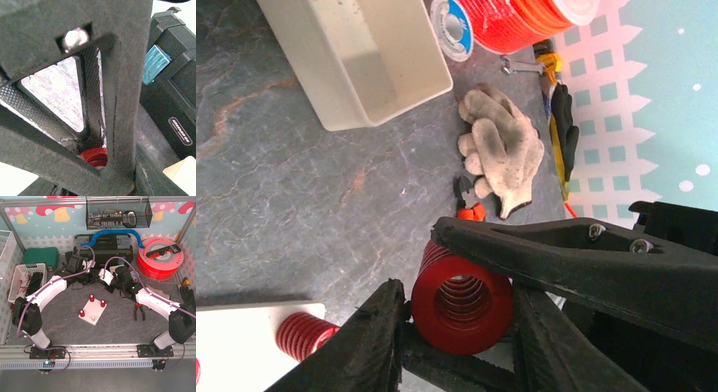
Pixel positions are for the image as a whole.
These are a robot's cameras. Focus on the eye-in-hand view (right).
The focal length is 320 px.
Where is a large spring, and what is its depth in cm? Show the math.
Location: (461, 304)
Edge pixels: (437, 347), (478, 265)
Apparent size = √((478 − 437)² + (347 − 265)²) = 92 px
Real size ≈ 2.6 cm
Distance = focal length × real size ÷ apparent size = 320 × 2.6 ÷ 92 = 9.0 cm
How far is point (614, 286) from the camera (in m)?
0.084
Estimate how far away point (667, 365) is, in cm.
8.8
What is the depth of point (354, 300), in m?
0.288
